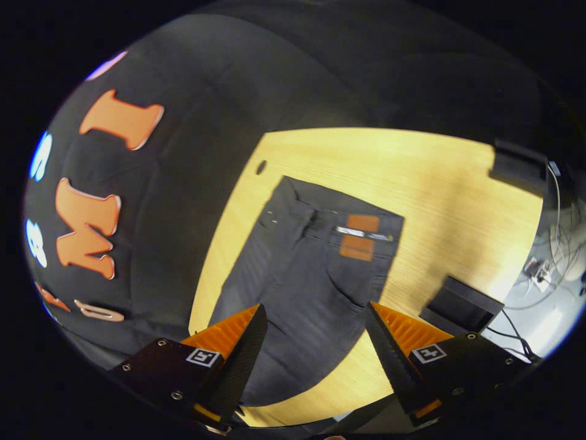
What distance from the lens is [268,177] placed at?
518 millimetres

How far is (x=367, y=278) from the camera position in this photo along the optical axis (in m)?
0.22

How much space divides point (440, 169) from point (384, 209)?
3.98 inches

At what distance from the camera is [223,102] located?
492 mm

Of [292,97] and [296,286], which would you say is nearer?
[296,286]

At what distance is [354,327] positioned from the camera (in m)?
0.20

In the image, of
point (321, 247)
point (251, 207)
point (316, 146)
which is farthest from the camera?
point (251, 207)

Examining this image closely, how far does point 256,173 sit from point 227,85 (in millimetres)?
365

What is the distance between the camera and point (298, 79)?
49.6cm

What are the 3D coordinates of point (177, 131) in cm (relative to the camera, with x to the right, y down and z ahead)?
(-34.7, -29.5, 44.9)

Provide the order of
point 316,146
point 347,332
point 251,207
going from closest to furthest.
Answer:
point 347,332 < point 316,146 < point 251,207

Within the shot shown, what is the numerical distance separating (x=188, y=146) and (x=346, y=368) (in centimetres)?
69.0

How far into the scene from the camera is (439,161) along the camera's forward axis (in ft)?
0.63

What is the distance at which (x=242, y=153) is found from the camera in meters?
0.63

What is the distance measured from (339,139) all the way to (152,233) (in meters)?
0.62

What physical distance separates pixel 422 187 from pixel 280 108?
1.950 feet

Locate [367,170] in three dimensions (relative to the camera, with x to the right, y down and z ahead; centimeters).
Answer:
(11.6, -9.1, 28.5)

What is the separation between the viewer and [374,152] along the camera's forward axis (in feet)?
0.93

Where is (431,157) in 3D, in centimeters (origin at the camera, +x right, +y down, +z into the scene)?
(18.4, -9.7, 20.2)

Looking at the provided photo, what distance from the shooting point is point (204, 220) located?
0.64 m

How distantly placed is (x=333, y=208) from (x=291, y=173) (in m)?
0.19

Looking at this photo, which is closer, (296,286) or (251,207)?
(296,286)

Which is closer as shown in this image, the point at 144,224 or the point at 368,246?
the point at 368,246
